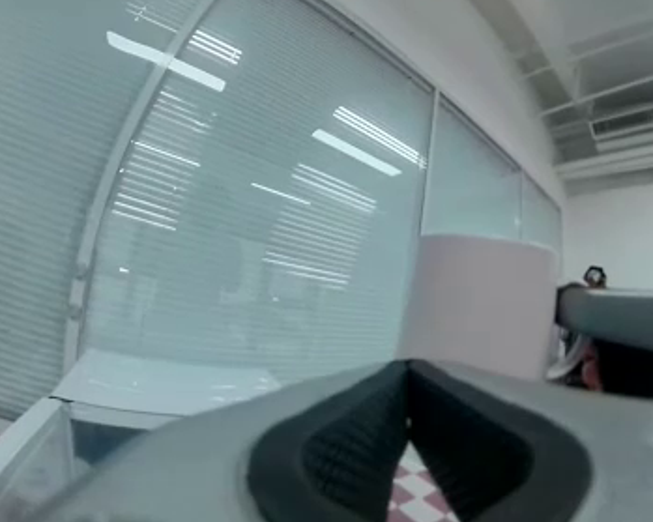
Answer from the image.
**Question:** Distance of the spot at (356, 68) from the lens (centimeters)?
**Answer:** 114.0

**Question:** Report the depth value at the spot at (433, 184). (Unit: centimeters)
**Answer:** 136.7

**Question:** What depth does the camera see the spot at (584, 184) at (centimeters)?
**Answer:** 240.2

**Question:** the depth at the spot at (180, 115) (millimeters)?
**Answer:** 822

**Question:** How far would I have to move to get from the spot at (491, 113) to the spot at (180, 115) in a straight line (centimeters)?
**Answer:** 200.4

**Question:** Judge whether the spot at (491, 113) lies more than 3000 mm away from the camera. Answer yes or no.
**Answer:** No

